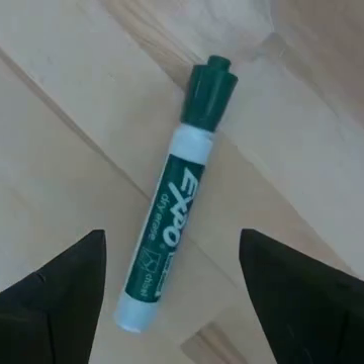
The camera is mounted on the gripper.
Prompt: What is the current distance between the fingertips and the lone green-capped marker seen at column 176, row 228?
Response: around 3.0 cm

